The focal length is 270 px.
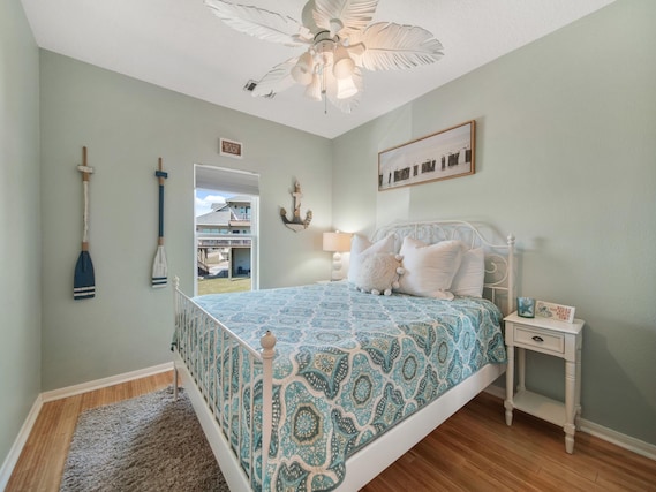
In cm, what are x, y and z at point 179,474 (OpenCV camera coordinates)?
(-79, 120, 139)

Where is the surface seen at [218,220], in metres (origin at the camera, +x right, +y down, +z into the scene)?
(-1.26, -0.29, 3.05)

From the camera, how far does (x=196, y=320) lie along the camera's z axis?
1.58 meters

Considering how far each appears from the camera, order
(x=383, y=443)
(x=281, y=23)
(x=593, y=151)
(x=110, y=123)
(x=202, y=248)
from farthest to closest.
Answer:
1. (x=202, y=248)
2. (x=110, y=123)
3. (x=593, y=151)
4. (x=281, y=23)
5. (x=383, y=443)

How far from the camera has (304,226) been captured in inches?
143

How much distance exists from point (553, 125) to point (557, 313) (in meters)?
1.31

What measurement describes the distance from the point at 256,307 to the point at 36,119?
2142 mm

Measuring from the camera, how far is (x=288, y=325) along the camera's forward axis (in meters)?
1.40

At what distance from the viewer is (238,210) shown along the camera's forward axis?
10.7ft

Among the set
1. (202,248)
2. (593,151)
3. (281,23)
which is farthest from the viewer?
(202,248)

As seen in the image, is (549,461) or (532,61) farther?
(532,61)

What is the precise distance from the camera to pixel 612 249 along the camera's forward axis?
180 cm

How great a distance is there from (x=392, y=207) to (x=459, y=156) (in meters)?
0.84

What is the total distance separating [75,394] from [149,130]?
2.32 m

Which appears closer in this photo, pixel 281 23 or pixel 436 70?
pixel 281 23

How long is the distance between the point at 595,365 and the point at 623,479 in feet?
1.96

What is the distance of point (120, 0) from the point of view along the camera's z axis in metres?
1.61

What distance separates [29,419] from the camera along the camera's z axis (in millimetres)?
1691

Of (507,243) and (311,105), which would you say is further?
(311,105)

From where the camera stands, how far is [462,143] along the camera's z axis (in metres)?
2.48

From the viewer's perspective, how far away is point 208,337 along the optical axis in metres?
1.36

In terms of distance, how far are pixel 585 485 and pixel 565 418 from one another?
344 mm

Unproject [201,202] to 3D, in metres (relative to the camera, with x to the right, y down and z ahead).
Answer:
(-1.36, -0.47, 2.83)
